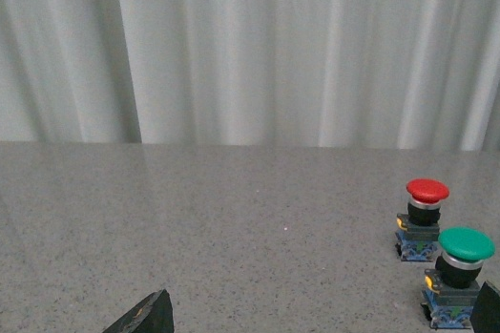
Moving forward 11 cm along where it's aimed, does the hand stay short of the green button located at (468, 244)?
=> Yes.
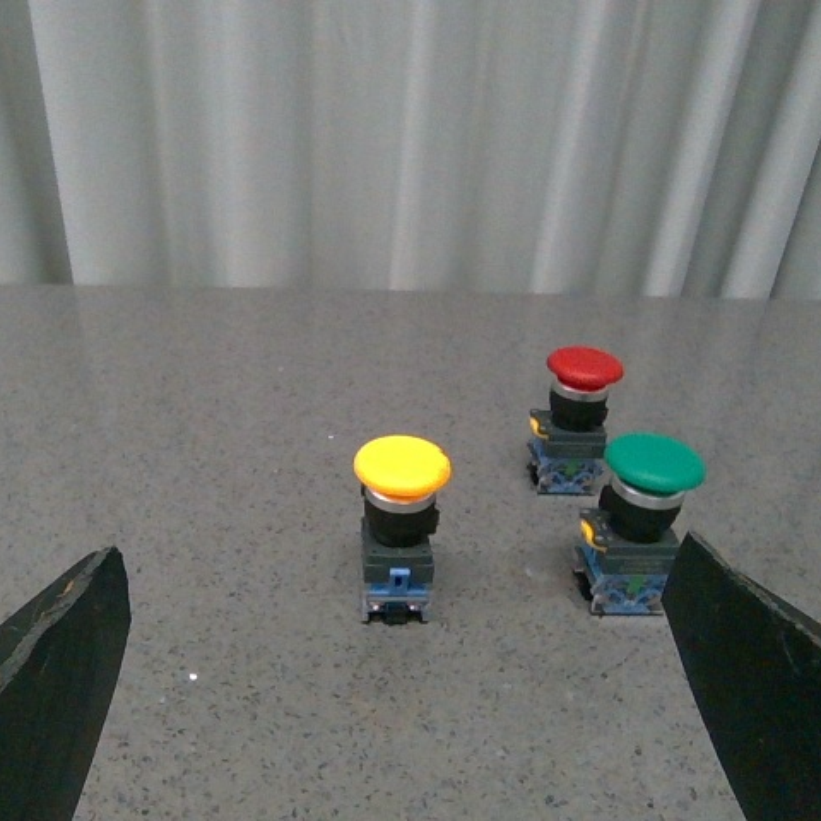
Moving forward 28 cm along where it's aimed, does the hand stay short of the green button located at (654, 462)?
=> No.
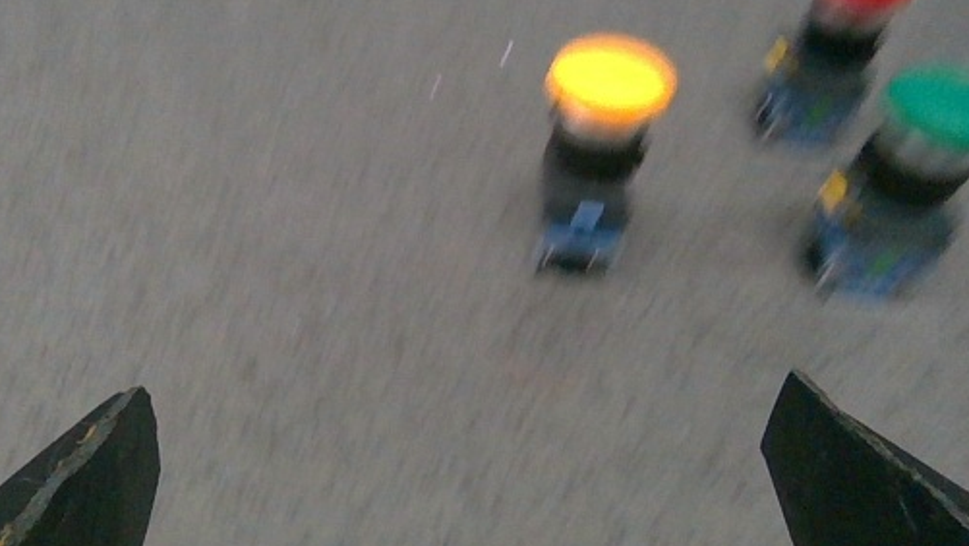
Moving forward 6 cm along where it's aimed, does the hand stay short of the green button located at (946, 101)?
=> Yes.
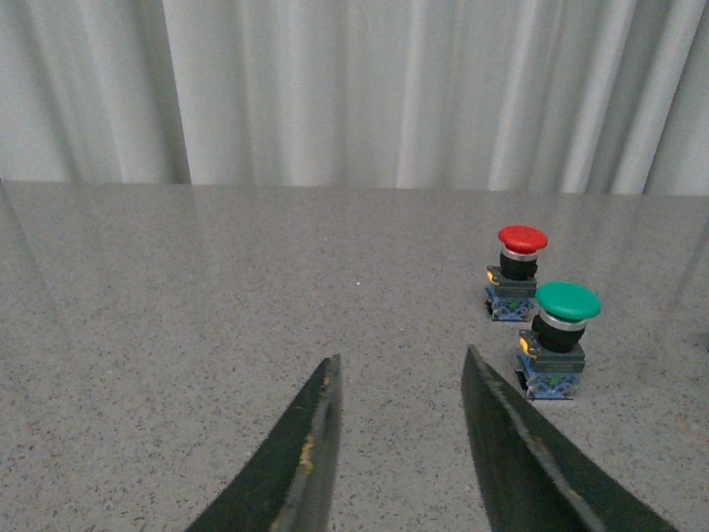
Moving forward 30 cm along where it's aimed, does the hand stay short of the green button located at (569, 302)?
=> No.
